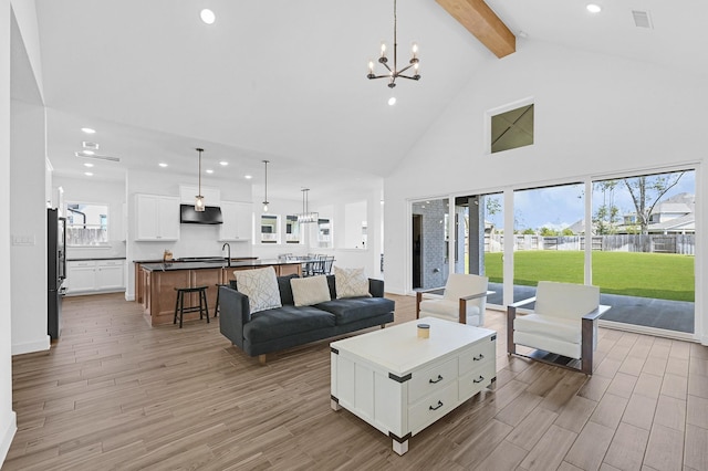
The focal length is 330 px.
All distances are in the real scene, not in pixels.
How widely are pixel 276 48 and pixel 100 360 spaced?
4.15 meters

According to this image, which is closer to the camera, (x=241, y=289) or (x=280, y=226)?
(x=241, y=289)

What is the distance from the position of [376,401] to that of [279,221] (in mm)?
9975

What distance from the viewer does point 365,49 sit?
4.73 meters

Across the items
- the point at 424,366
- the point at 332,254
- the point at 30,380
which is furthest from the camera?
the point at 332,254

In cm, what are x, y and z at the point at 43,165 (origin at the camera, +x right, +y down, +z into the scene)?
(-356, -81, 383)

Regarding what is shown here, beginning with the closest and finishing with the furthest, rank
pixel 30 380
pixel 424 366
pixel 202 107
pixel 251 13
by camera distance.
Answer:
pixel 424 366 → pixel 30 380 → pixel 251 13 → pixel 202 107

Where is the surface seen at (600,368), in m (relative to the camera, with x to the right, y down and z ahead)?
(2.47, 1.34, 3.34)

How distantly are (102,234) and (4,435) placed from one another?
7.72 m

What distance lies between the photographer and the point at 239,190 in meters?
8.67

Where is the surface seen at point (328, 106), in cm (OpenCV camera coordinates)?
(-42, -208, 538)

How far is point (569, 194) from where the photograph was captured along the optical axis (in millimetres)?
5363

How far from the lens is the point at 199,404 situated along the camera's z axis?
2658 millimetres

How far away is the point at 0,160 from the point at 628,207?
672 centimetres

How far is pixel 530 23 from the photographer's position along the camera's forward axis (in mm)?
4844

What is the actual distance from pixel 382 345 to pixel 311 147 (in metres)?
4.46

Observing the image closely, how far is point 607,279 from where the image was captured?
4.98 metres

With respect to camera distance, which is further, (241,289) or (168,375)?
(241,289)

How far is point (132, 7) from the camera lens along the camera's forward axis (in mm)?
3307

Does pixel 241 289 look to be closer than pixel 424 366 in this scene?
No

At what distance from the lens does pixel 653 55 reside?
4117mm

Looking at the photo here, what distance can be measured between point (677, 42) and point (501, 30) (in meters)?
2.34

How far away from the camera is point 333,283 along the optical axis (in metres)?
4.84
